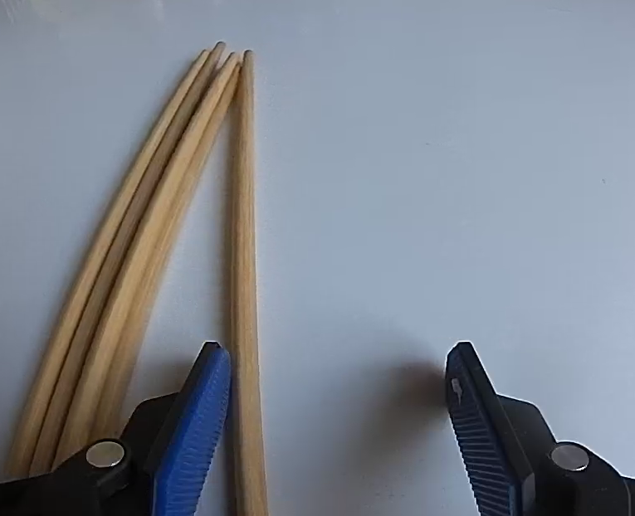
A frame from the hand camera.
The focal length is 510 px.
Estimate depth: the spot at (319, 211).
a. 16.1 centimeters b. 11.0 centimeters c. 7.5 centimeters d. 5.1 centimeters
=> a
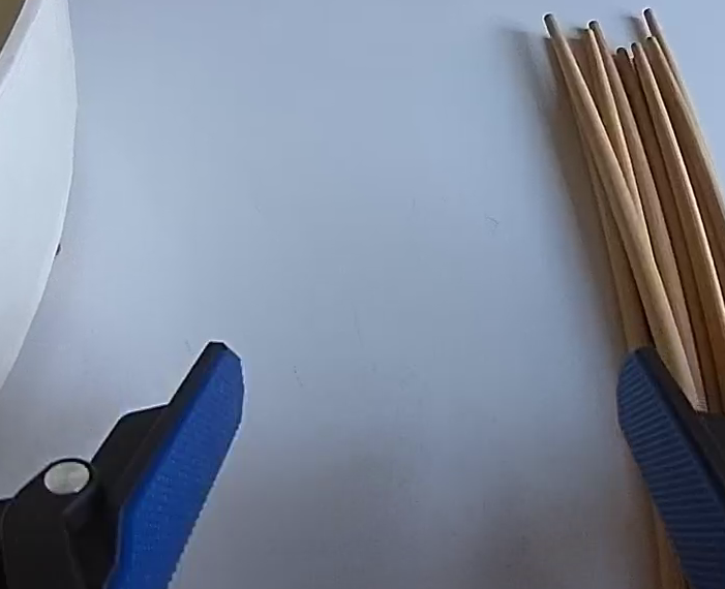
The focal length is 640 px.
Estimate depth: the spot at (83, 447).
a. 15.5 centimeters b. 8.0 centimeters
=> a
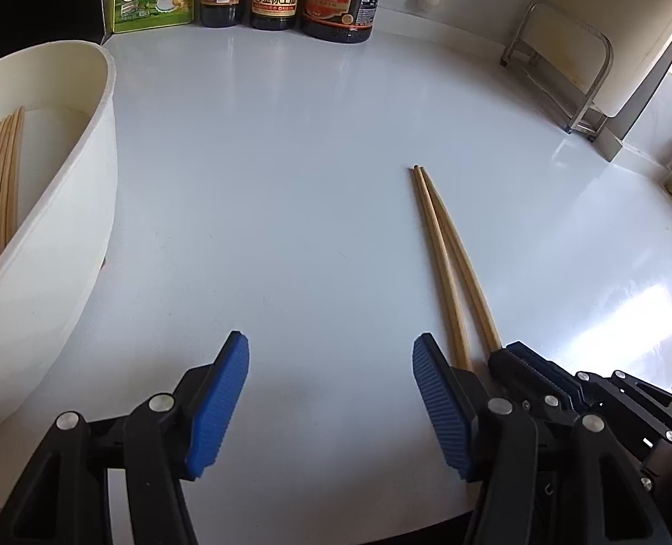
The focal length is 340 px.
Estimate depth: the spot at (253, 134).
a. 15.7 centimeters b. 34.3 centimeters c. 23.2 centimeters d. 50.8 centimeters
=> c
